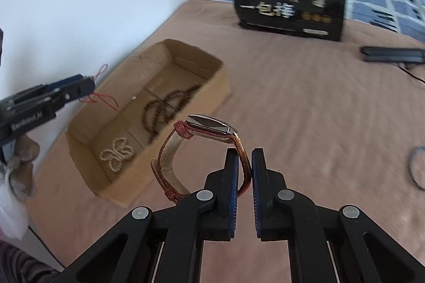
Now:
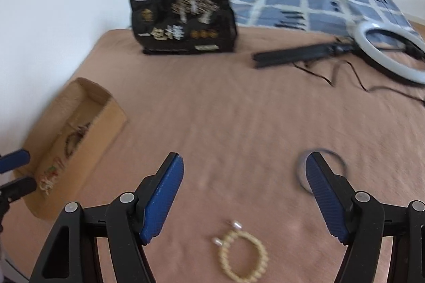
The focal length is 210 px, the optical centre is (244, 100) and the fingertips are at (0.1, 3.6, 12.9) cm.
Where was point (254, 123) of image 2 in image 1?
[372, 114]
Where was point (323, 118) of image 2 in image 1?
[424, 118]
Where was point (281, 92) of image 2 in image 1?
[390, 88]
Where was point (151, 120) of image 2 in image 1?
[262, 96]
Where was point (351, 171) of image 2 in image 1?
out of view
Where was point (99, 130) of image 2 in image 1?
[203, 98]
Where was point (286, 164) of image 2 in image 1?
[400, 157]
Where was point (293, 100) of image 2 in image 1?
[401, 97]
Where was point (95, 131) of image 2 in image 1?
[200, 98]
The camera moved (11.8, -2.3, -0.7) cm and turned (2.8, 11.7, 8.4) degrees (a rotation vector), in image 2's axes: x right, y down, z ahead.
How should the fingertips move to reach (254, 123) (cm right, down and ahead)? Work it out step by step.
Match in image 1: (372, 114)
Lens distortion: too large to triangulate
Depth by eye ≈ 30.9 cm
Right of the camera = (x − centre x) × depth ÷ focal length = (254 − 244) × 30.9 ÷ 210 = 1.5 cm
Down from the camera = (y − centre y) × depth ÷ focal length = (123 − 100) × 30.9 ÷ 210 = 3.4 cm
From the fingertips = (right, down, depth) − fingertips = (1.5, 3.4, 30.9) − (0.1, 3.6, 12.9) = (1.4, -0.2, 18.0) cm
Between the fingers? no
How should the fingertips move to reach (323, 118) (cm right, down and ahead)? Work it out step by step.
Match in image 1: (424, 118)
Lens distortion: too large to triangulate
Depth by eye ≈ 30.5 cm
Right of the camera ≈ 12.1 cm
Down from the camera ≈ 2.7 cm
From the fingertips = (right, down, depth) − fingertips = (12.1, 2.7, 30.5) − (0.1, 3.6, 12.9) = (12.0, -0.9, 17.6) cm
Between the fingers? no
